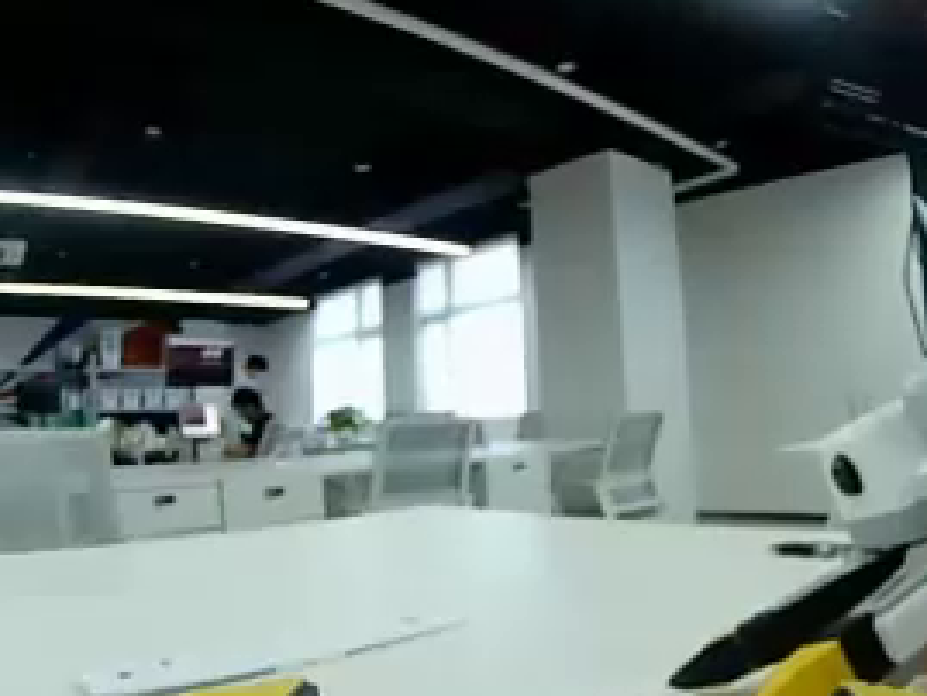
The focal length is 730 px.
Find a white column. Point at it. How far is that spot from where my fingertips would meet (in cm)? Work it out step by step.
Where the fingertips would meet: at (551, 676), depth: about 12.4 cm
White column: at (601, 211), depth: about 484.3 cm
Forward = object depth - fingertip depth = 484.3 - 12.4 = 471.9 cm
Right of the fingertips: about 24.5 cm
Down from the fingertips: about -128.1 cm
Straight-line distance = sqrt(forward^2 + right^2 + down^2) = sqrt(471.9^2 + 24.5^2 + (-128.1)^2) = 489.6 cm
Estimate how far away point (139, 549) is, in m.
0.870
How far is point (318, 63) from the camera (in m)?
3.389
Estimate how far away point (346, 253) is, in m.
5.912
